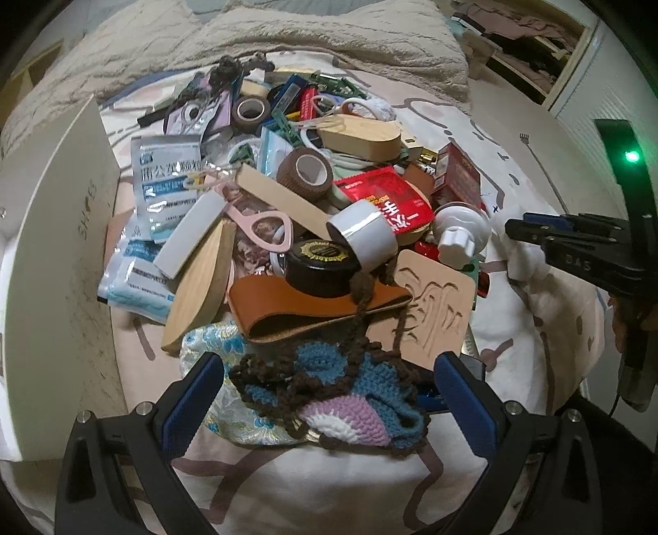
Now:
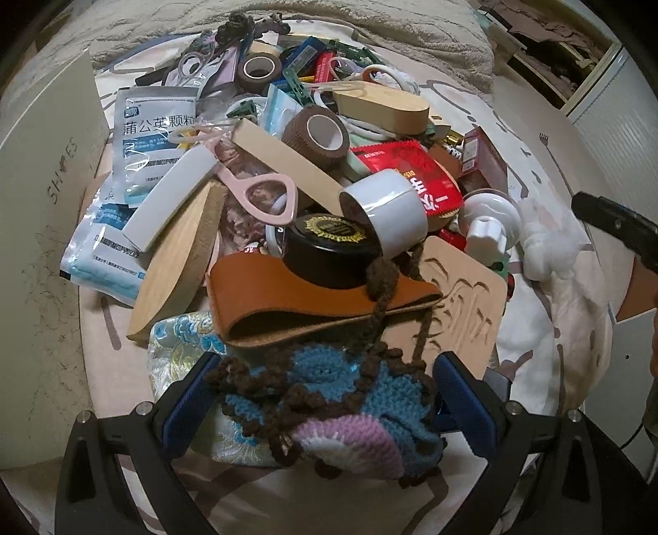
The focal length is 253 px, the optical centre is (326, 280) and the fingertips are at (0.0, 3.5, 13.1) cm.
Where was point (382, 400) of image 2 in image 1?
[367, 383]
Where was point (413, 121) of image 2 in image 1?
[386, 149]
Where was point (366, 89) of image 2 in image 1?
[345, 123]
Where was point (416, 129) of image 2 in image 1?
[390, 155]
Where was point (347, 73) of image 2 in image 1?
[329, 106]
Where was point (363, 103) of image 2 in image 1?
[343, 137]
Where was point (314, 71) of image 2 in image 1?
[299, 107]
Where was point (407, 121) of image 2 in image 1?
[382, 150]
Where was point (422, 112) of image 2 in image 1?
[395, 140]
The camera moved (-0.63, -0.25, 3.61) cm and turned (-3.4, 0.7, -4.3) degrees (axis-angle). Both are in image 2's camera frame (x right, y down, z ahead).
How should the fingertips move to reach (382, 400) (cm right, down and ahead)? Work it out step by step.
Match in image 1: (367, 383)
Lens distortion: too large to triangulate
Depth by eye ≈ 9.1 cm
Right of the camera ≈ 2.2 cm
Down from the camera ≈ 4.8 cm
From the fingertips = (right, down, depth) - fingertips = (2.2, 4.8, 9.1) - (0.0, 3.5, 13.1) = (2.2, 1.3, -4.0) cm
Is that point where the fingertips would close? maybe
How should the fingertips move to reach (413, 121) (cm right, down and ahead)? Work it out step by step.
Match in image 1: (386, 149)
Lens distortion: too large to triangulate
Depth by eye ≈ 15.4 cm
Right of the camera ≈ 6.5 cm
Down from the camera ≈ -11.9 cm
From the fingertips = (right, down, depth) - fingertips = (6.5, -11.9, 15.4) - (0.0, 3.5, 13.1) = (6.5, -15.4, 2.3) cm
Is that point where the fingertips would close? no
